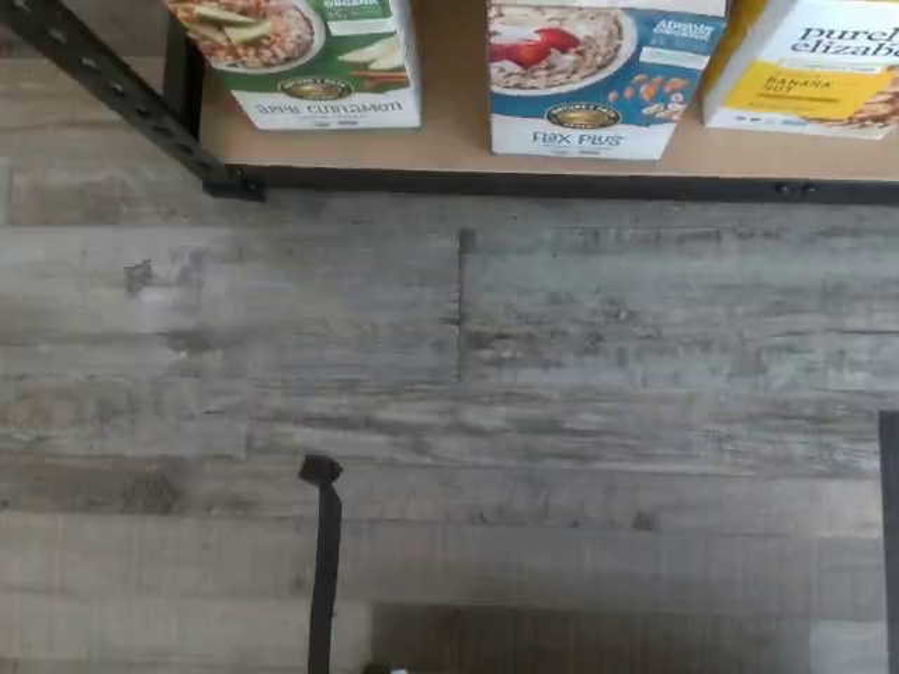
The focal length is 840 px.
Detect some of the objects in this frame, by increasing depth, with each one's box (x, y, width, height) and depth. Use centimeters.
1. blue oatmeal box: [489, 0, 237, 160]; 51.1 cm
2. yellow cereal box: [704, 0, 195, 139]; 51.7 cm
3. green oatmeal box: [167, 0, 254, 131]; 53.5 cm
4. black metal shelf: [164, 21, 735, 184]; 61.6 cm
5. black tape strip: [299, 456, 44, 218]; 71.2 cm

